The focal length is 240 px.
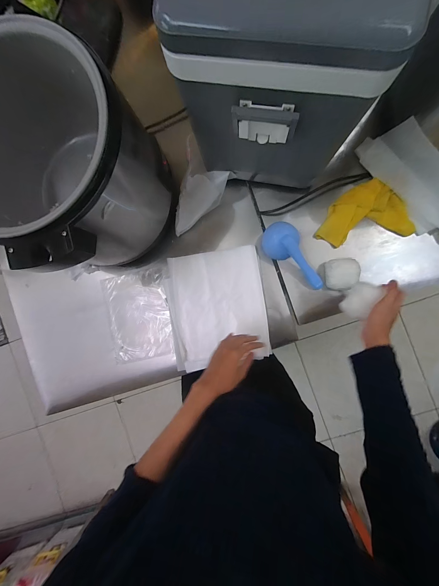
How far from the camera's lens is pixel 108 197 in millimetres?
480

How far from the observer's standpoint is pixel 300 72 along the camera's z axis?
326 mm

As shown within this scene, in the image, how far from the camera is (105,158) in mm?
381

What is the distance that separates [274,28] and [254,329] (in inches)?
23.87

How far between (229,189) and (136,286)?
1.279 ft

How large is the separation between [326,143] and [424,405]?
1.733m

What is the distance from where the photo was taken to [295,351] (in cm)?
150.7

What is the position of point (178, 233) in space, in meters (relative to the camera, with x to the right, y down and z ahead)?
(-0.117, -0.168, 0.672)

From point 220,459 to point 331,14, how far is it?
825 mm

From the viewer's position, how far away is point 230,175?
1.992 feet

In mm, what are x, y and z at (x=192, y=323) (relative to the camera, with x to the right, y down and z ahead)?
(-78, 88, 678)

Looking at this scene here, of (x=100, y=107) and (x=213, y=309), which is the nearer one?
(x=100, y=107)

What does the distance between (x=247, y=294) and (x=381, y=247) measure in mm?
382

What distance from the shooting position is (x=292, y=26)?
0.406 m

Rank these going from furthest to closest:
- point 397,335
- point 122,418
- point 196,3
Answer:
1. point 122,418
2. point 397,335
3. point 196,3

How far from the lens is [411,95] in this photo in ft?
1.702

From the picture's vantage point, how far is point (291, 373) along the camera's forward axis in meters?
1.514

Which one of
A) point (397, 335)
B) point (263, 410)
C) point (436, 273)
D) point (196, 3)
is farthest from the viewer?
point (397, 335)

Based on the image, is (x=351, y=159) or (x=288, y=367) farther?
(x=288, y=367)

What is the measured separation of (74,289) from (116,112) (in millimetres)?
562

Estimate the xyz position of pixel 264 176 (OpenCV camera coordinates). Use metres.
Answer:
(0.124, -0.323, 0.656)

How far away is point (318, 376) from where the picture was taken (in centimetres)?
155.2

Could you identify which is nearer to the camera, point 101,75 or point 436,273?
point 101,75
